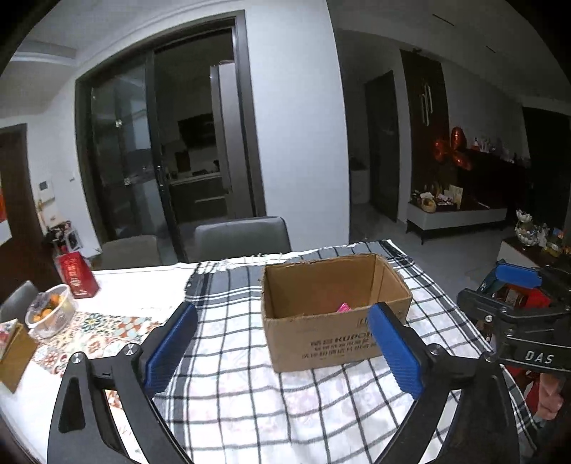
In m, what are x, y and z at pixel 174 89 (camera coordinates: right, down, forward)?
(-1.808, -2.546, 2.668)

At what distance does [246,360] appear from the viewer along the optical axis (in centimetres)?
38.7

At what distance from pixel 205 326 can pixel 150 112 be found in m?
1.584

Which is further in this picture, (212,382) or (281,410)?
(212,382)

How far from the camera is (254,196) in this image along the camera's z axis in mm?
1478

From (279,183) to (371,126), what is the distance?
2527 millimetres

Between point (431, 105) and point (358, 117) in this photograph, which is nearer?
point (431, 105)

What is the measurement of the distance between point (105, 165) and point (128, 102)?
1.860 feet

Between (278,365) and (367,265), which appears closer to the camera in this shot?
(278,365)

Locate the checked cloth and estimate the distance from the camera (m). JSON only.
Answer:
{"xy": [250, 393], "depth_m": 0.319}

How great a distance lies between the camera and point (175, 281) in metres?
0.669

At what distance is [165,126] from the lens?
2.969 metres

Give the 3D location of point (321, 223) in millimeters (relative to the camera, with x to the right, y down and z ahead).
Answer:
(281, -136, 1585)

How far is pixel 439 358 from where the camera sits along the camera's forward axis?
0.198 feet

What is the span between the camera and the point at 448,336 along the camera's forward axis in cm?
34.6

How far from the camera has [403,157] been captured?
7.510 ft

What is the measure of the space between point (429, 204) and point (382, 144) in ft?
4.193

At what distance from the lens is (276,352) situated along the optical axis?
1.050ft
